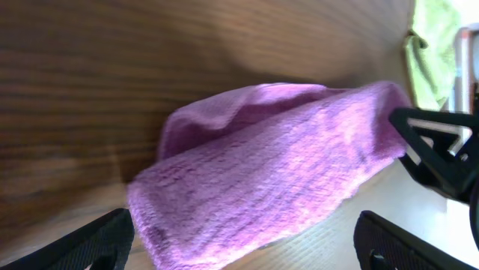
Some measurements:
how far till the fingertips are even with the cloth at (x=273, y=148)
(in cm) Format: JSON
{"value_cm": 5.3}
Sideways adjustment for the cloth at (x=273, y=148)? (in cm) Format: JSON Use signs: + is right.
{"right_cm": 2.0}
